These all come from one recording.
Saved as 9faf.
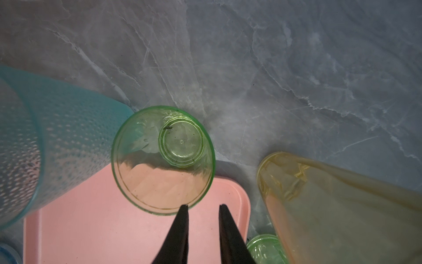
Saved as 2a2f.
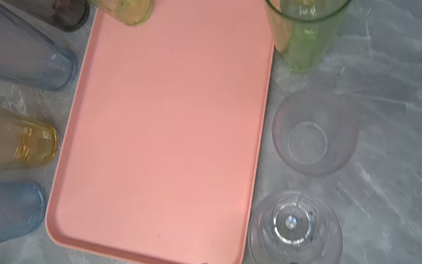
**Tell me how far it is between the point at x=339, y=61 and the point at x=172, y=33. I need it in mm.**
The estimated distance from the point at x=172, y=33 to the point at x=339, y=61 is 236 millimetres.

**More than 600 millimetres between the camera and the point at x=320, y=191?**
Nope.

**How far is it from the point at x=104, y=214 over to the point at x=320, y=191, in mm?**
The vector from the point at x=104, y=214 to the point at x=320, y=191 has a length of 283 millimetres.

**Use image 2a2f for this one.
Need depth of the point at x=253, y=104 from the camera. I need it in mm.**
As far as I can tell, the point at x=253, y=104 is 348 millimetres from the camera.

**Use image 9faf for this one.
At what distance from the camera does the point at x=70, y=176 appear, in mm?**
The camera is separated from the point at x=70, y=176 by 85 millimetres.

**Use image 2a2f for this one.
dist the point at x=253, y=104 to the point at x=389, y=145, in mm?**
The straight-line distance between the point at x=253, y=104 and the point at x=389, y=145 is 176 millimetres.

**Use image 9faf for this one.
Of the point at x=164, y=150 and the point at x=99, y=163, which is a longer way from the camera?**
Seen from the camera, of the point at x=164, y=150 and the point at x=99, y=163 the further one is the point at x=164, y=150.

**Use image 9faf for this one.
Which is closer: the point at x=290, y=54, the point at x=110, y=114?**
Between the point at x=110, y=114 and the point at x=290, y=54, the nearer to the camera turns out to be the point at x=110, y=114.

